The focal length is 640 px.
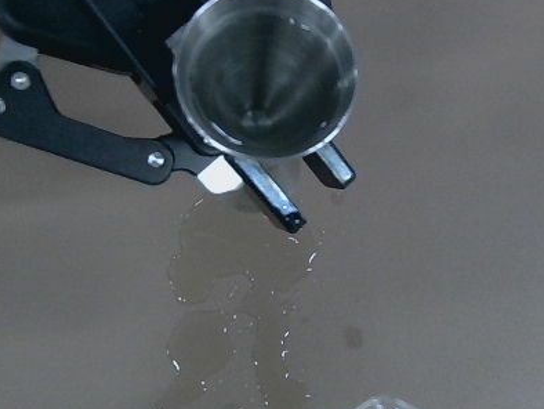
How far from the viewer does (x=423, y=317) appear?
0.381m

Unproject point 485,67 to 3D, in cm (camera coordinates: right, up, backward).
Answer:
(13.6, 8.8, -40.0)

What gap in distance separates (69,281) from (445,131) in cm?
24.6

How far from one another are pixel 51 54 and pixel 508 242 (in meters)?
0.293

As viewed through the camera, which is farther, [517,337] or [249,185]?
[517,337]

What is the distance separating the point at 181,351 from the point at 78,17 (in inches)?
9.42

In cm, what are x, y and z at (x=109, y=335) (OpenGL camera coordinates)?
(-9.5, -7.7, -38.4)

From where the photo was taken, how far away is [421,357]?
37.8 cm

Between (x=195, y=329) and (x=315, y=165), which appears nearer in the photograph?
(x=315, y=165)

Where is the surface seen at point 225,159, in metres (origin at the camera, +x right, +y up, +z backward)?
(-0.014, 0.014, -0.200)

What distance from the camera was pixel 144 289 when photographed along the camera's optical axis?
15.23 inches

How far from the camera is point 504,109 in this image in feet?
1.299

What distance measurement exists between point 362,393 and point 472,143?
0.169 metres

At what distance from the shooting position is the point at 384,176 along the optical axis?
392mm

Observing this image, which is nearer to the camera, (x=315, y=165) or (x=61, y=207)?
(x=315, y=165)

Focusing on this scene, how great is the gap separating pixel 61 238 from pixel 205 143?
0.737 ft

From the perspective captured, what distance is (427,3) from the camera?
0.406 metres

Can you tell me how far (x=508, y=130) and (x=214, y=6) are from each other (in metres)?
0.280

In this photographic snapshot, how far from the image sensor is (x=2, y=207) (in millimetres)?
394

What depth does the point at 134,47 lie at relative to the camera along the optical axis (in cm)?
19.0

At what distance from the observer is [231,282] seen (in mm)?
386
